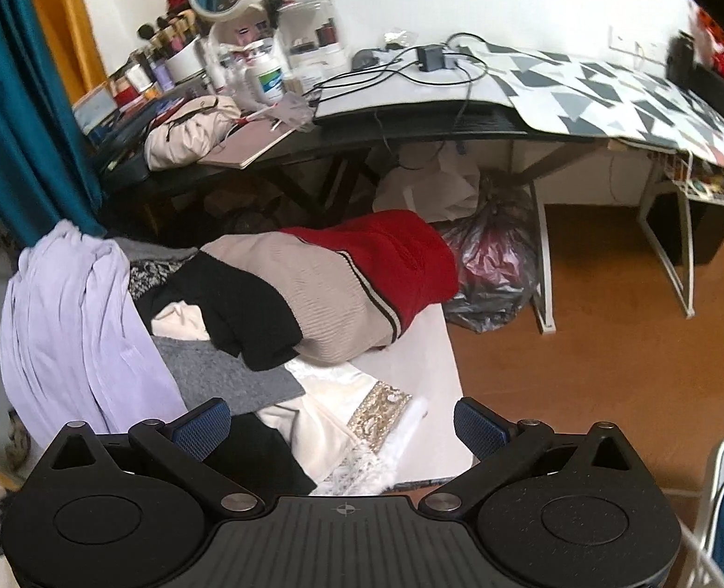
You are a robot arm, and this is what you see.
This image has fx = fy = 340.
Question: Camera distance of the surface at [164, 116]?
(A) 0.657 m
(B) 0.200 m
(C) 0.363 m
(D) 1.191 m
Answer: A

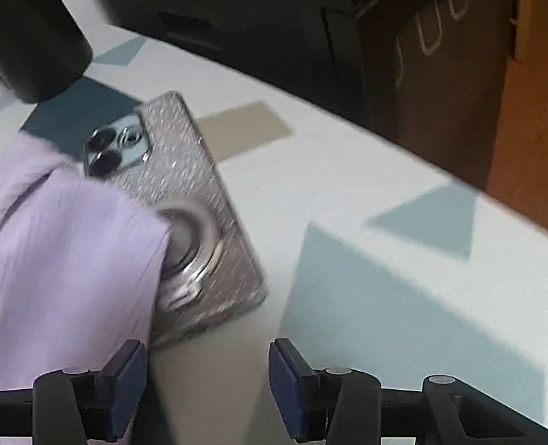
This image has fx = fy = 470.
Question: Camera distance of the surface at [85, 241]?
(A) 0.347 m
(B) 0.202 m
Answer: B

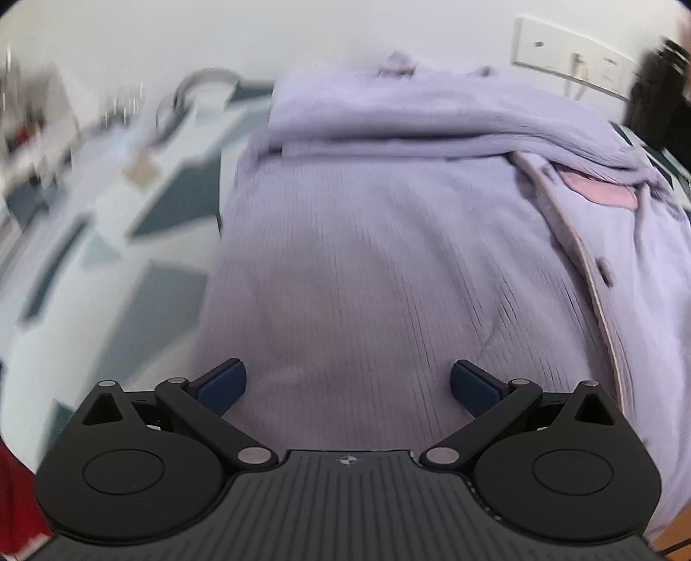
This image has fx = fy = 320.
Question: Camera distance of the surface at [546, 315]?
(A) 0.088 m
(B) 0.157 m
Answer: B

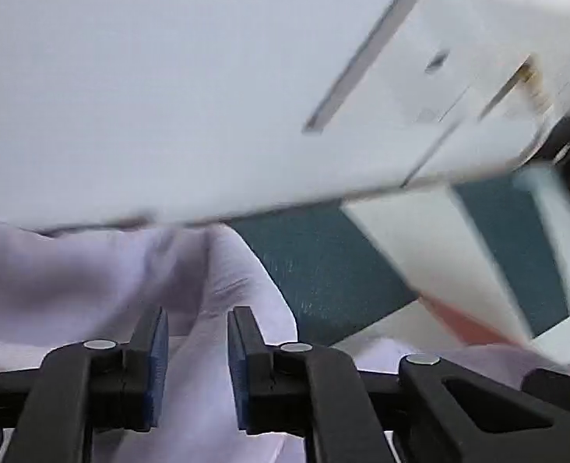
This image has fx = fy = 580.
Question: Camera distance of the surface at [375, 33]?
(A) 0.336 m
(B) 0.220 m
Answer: B

